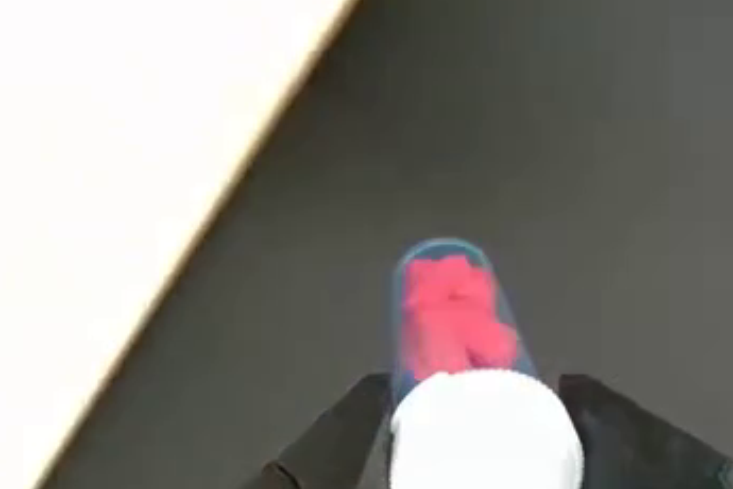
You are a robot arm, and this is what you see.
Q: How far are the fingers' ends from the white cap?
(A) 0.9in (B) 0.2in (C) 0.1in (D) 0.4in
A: (A)
